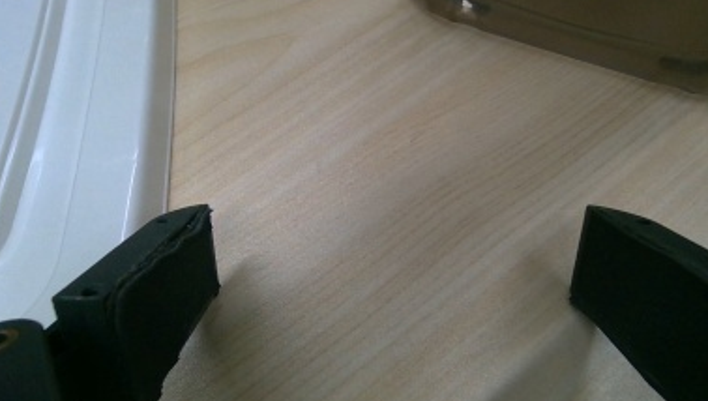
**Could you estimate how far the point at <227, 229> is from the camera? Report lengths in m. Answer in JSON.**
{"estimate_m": 0.108}

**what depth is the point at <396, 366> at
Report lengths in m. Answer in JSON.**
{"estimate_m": 0.091}

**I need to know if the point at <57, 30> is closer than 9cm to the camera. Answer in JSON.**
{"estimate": false}

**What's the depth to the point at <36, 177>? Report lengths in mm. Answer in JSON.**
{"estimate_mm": 116}

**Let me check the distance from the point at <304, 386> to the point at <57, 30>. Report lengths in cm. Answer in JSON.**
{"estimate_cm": 14.8}

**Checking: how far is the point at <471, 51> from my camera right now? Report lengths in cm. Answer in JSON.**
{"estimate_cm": 13.6}

